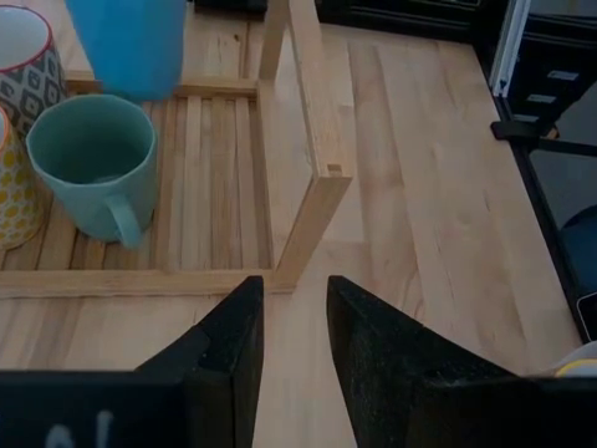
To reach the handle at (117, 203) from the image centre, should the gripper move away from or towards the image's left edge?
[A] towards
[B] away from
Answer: [A]
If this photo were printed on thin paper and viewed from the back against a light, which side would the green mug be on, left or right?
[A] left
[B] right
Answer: [B]
